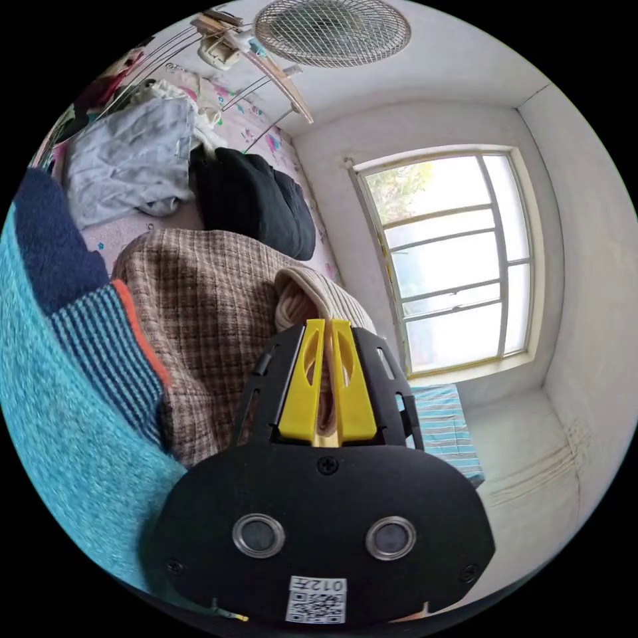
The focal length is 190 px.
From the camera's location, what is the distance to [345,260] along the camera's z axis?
2.096 m

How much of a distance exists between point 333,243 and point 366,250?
392mm

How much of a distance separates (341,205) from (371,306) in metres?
1.225

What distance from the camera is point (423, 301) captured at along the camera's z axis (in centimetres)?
219.3

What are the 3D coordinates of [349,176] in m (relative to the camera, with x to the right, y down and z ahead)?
(0.321, -1.628, 1.680)

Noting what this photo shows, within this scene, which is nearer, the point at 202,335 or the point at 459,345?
the point at 202,335

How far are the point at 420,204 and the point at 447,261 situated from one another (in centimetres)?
74.9

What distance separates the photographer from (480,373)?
203.5cm

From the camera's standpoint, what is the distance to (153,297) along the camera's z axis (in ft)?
0.451

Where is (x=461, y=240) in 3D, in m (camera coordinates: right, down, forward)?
(1.668, -0.984, 1.701)

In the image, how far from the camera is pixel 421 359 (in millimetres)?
2530

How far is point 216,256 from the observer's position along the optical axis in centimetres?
21.2

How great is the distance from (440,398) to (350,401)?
8.530ft

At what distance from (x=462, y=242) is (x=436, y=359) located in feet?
5.410

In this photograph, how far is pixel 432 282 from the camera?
6.719 feet

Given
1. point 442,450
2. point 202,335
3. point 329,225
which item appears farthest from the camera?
point 329,225

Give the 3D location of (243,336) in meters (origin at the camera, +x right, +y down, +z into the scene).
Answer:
(-0.085, 0.014, 0.197)

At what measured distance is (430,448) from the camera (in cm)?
147.2

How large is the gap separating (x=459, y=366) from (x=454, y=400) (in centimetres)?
67.2

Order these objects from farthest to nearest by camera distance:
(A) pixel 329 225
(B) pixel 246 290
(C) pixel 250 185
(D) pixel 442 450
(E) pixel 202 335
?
1. (A) pixel 329 225
2. (D) pixel 442 450
3. (C) pixel 250 185
4. (B) pixel 246 290
5. (E) pixel 202 335

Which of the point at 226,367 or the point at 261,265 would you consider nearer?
the point at 226,367

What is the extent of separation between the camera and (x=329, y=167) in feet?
5.541

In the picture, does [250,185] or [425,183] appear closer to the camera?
[250,185]
